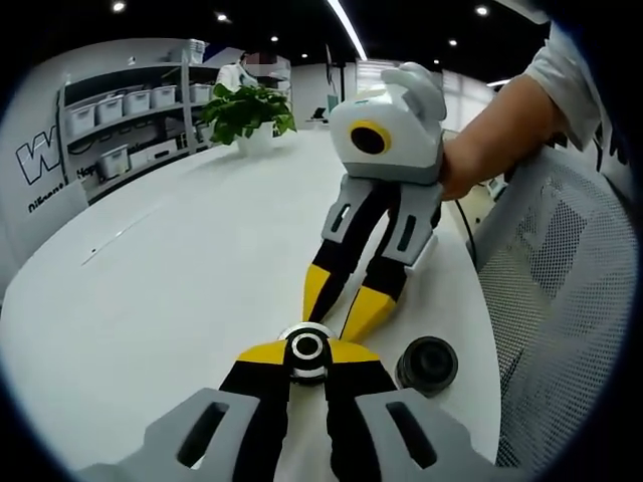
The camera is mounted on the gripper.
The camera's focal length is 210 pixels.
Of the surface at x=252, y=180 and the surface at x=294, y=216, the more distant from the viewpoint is the surface at x=252, y=180.
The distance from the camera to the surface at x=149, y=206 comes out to 38.2 cm.
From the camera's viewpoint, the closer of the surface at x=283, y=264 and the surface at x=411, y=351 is the surface at x=411, y=351.
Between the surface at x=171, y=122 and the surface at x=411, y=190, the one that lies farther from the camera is the surface at x=171, y=122.
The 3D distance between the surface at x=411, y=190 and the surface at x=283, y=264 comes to 14.2 cm.
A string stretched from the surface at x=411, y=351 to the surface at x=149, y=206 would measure 55.2 cm.
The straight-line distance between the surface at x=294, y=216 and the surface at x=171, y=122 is 278.9 cm.
